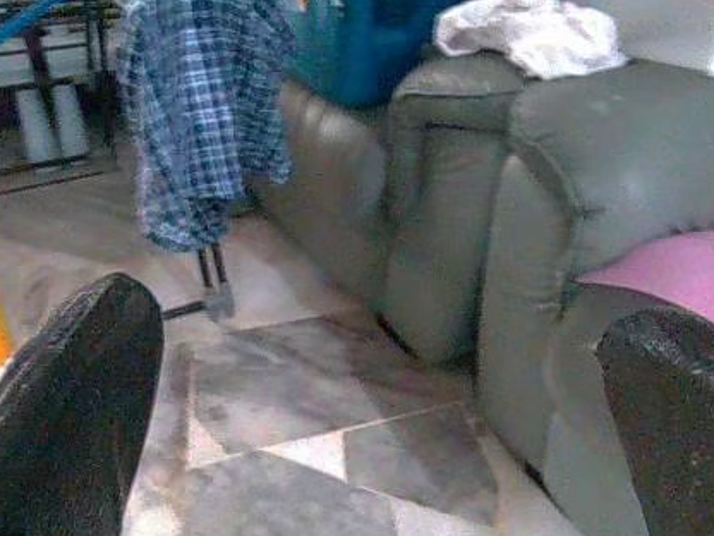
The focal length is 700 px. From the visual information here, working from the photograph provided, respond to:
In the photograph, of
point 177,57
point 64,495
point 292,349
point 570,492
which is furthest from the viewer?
point 292,349

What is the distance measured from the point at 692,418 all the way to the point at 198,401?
1141 mm

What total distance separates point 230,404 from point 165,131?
0.558 meters

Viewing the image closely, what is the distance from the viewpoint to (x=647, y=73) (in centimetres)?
88.6

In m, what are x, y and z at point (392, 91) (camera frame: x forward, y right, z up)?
(1.113, 0.054, 0.274)

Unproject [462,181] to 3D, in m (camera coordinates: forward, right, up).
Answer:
(0.996, 0.147, 0.120)

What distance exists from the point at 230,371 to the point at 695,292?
0.767 m

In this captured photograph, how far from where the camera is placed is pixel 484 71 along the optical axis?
93.2cm

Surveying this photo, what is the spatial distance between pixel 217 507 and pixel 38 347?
0.980 metres

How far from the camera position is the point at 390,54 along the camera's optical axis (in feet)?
3.533

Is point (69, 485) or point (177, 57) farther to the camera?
point (177, 57)

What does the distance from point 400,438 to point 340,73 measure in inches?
23.01

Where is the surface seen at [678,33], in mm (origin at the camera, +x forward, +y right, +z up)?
(895, 395, 287)

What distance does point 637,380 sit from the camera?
0.310 ft

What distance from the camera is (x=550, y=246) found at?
887 mm

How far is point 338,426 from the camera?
1.132 meters

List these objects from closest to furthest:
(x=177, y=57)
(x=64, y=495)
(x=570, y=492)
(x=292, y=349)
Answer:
(x=64, y=495), (x=177, y=57), (x=570, y=492), (x=292, y=349)

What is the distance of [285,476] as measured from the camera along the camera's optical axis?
1.035 m

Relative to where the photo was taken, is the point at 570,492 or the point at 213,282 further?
the point at 213,282

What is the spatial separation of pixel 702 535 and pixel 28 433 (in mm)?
74

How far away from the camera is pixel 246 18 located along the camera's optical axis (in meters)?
0.768

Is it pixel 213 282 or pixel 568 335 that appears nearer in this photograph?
pixel 568 335

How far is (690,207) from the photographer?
83.2 centimetres
